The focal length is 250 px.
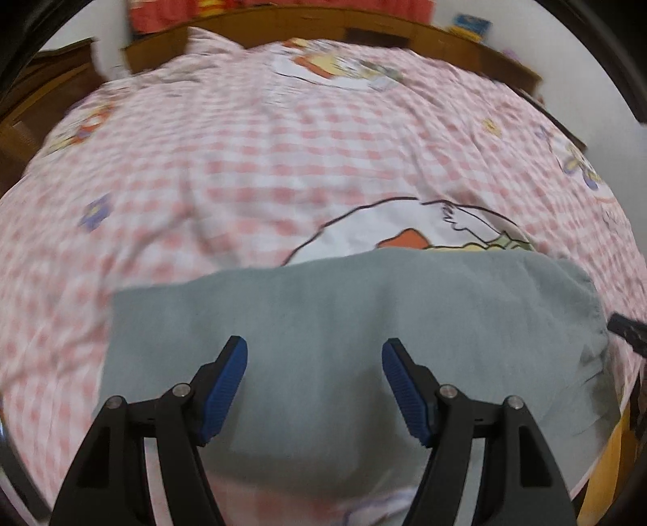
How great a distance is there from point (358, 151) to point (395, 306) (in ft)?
0.64

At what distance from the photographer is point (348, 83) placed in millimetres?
380

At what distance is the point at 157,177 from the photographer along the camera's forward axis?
23.2 centimetres

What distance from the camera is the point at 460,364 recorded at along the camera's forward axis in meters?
0.15

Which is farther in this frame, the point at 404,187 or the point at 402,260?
the point at 404,187

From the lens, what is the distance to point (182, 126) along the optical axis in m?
0.29

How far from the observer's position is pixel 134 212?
0.684 ft

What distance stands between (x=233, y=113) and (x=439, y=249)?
0.33 metres

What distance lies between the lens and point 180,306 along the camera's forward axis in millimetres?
191

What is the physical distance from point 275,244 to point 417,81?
1.601ft

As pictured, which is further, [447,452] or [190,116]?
[190,116]

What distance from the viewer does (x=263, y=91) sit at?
330mm

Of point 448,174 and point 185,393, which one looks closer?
point 185,393

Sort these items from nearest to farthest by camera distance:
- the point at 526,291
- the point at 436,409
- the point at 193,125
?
1. the point at 436,409
2. the point at 526,291
3. the point at 193,125

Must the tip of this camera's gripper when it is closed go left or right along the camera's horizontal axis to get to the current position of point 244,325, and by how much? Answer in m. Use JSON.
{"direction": "left", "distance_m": 0.052}

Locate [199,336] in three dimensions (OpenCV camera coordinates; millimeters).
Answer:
(-89, 47, 178)

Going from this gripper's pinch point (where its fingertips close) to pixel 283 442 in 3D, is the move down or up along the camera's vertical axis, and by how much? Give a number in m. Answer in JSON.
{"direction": "down", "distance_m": 0.071}

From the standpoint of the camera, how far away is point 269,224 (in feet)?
0.75

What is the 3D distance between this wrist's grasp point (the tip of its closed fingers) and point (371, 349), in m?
0.06

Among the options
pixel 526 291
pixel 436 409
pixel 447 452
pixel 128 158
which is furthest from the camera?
pixel 128 158

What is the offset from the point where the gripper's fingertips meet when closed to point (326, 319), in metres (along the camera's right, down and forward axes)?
(0.010, -0.003, 0.053)

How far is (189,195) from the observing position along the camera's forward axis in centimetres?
22.4

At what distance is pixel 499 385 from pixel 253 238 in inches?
9.86

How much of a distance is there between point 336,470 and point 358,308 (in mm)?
118

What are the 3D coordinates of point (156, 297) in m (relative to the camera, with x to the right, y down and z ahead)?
(-0.143, 0.019, 0.193)

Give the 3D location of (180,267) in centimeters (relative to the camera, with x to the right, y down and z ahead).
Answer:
(-12.4, -0.9, 20.9)

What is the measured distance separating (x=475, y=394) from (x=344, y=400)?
101 mm
